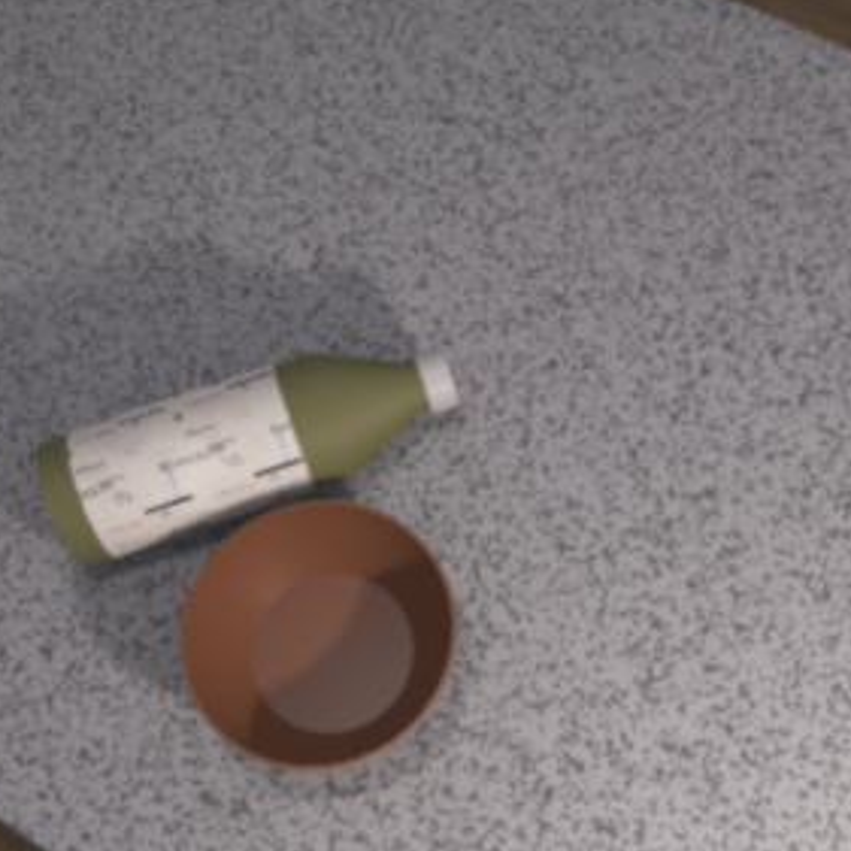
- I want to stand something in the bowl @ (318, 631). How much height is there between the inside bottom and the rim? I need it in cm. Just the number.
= 3.7
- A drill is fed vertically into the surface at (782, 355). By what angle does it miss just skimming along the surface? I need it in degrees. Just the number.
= 90
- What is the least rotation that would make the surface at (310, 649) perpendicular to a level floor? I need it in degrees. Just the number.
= 90
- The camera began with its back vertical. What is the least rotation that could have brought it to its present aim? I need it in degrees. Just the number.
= 66
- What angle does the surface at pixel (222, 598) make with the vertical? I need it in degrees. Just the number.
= 29
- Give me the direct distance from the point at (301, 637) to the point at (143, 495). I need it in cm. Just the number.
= 9.7
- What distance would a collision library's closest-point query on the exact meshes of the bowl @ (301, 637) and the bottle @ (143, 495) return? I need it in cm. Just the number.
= 1.4
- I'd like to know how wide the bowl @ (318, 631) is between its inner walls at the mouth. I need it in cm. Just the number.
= 11.7
